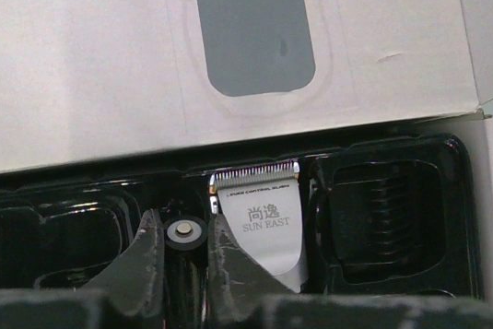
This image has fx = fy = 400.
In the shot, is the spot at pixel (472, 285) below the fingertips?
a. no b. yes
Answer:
b
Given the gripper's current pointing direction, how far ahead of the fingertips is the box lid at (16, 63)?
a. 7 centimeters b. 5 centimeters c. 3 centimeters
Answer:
b
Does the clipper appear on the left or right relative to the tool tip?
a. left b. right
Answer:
b
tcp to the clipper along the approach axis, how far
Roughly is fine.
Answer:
3 centimeters
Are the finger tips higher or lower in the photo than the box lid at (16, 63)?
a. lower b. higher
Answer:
a
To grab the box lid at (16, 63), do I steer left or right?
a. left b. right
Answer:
a
